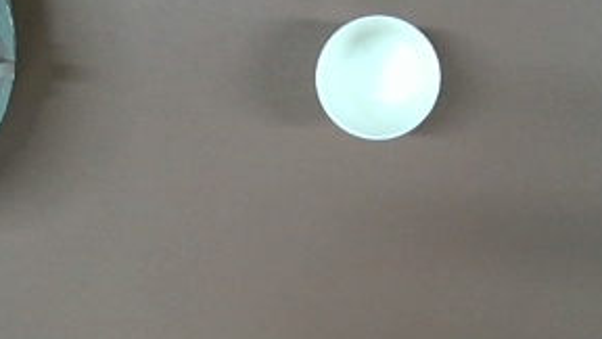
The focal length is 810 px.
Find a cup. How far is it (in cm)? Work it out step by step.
Pixel: (377, 74)
Endpoints: (317, 57), (438, 98)
Apparent size = sqrt((438 - 317)^2 + (98 - 57)^2) = 128 px
True size: about 8.1 cm
Distance from the camera = focal length * true size / apparent size = 810 * 8.1 / 128 = 51.3 cm
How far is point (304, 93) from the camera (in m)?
0.590
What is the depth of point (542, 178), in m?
0.593
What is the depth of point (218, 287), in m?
0.619
